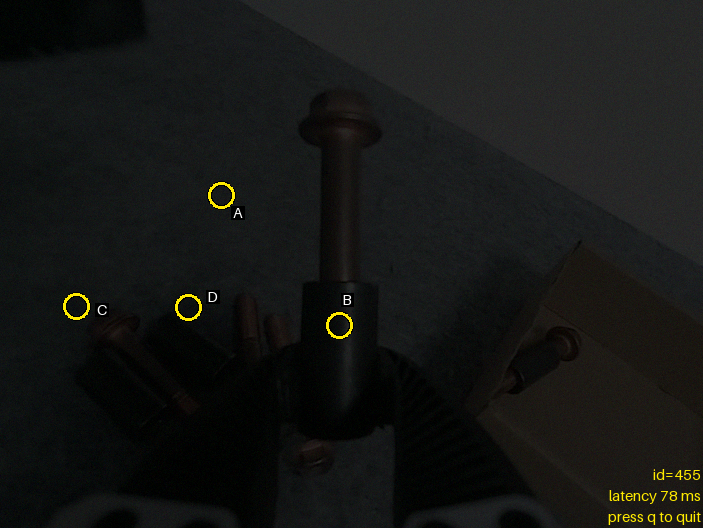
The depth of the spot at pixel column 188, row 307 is 0.225 m.
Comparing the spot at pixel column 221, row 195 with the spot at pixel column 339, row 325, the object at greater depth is the spot at pixel column 221, row 195.
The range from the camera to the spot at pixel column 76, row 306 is 0.207 m.
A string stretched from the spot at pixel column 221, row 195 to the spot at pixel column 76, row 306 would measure 0.102 m.
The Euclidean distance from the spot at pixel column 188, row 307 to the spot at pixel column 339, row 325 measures 0.135 m.
